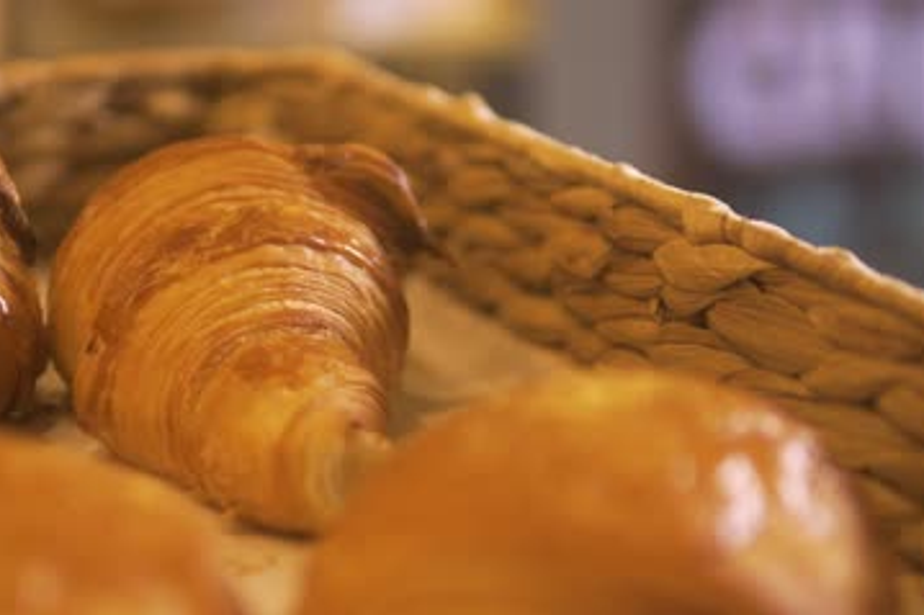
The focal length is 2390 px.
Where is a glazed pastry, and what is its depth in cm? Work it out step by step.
Position in the image: (240, 317)
Endpoints: (230, 508), (250, 142)
Span in pixels = sqrt((250 - 230)^2 + (508 - 142)^2) = 367 px
Physical span ≈ 8.5 cm
Distance = focal length * physical span / span in pixels = 2390 * 8.5 / 367 = 55.4 cm
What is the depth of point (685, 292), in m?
0.55
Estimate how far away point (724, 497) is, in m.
0.41
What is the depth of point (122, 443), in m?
0.56
